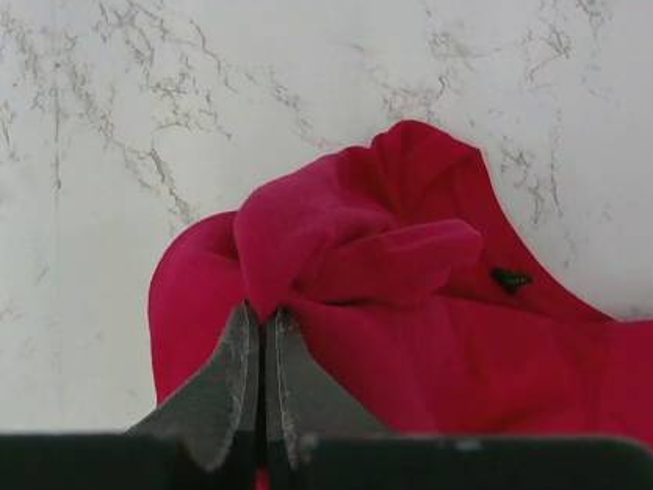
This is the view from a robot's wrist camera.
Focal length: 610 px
> What's the range from the camera to the crimson cloth located at [432, 315], in cm?
30.7
> What's the range from the camera to the surface at [475, 60], in cm?
38.5
> What's the range from the camera to the surface at [498, 187], in cm?
36.6
> What's the range from the camera to the surface at [384, 93], in cm?
39.0
